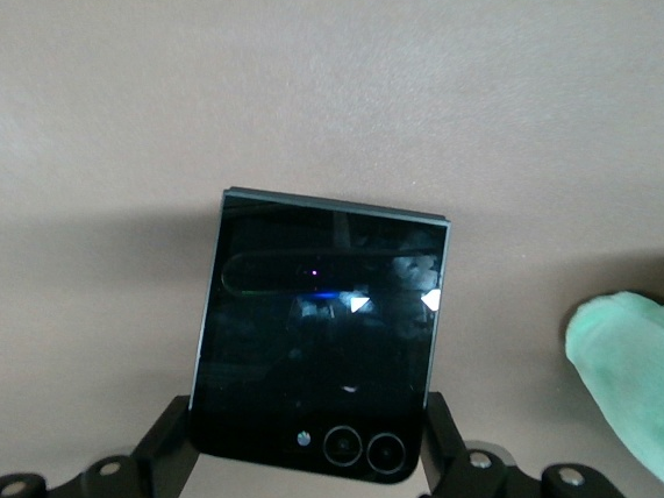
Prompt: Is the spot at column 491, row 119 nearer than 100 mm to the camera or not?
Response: no

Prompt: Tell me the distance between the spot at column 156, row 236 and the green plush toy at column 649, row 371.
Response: around 180 mm

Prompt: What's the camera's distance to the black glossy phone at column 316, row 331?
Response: around 136 mm

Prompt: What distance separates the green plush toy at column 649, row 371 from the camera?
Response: around 138 mm

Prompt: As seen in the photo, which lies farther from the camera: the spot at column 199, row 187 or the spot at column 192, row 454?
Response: the spot at column 199, row 187

